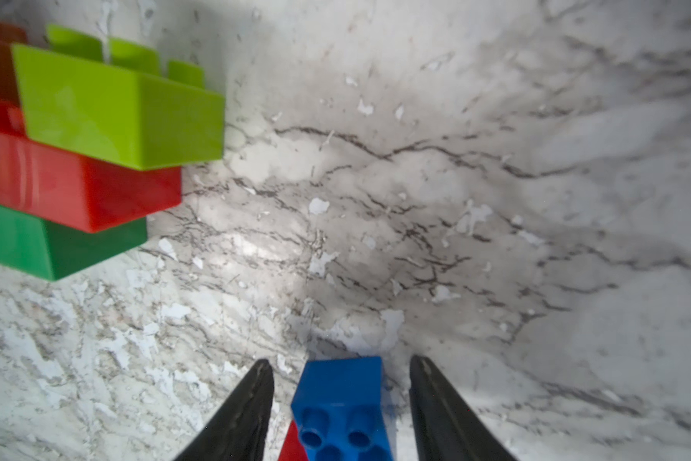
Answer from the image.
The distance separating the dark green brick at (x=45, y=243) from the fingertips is 9.7cm.
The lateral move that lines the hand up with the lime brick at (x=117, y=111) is 4.8cm left.
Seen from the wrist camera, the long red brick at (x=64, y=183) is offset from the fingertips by 6.7cm left.
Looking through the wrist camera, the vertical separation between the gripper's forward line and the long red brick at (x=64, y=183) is 6.9cm up.
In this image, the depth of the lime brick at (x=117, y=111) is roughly 5.5cm.
